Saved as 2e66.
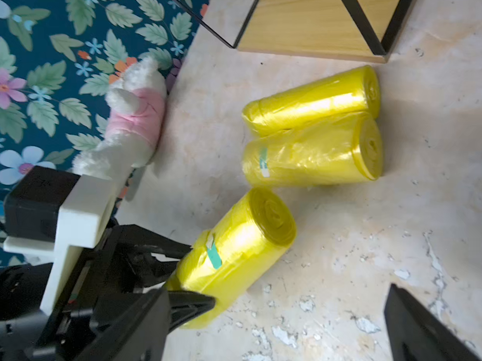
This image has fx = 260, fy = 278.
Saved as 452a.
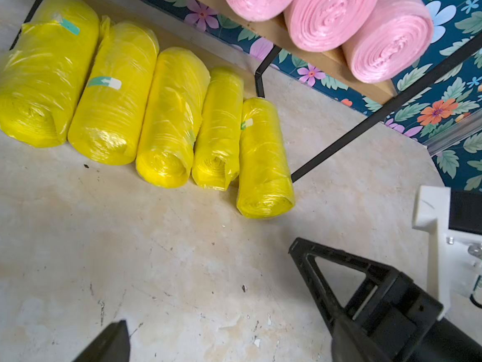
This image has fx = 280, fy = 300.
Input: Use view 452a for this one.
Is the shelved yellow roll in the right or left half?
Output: left
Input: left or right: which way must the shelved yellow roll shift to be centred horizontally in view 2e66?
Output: left
